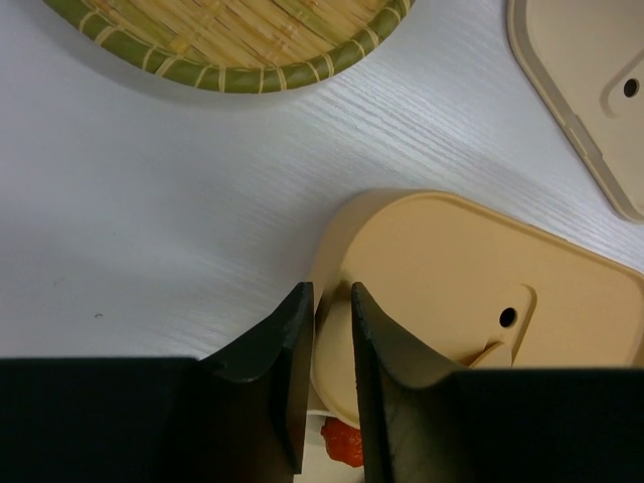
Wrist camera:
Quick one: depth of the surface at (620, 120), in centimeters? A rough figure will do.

23cm

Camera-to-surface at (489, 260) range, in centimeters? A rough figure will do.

17cm

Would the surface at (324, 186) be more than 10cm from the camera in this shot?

Yes

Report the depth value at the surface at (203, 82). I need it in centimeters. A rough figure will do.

15cm

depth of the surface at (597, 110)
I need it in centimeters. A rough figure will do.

22cm

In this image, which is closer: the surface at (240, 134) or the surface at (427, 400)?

The surface at (427, 400)

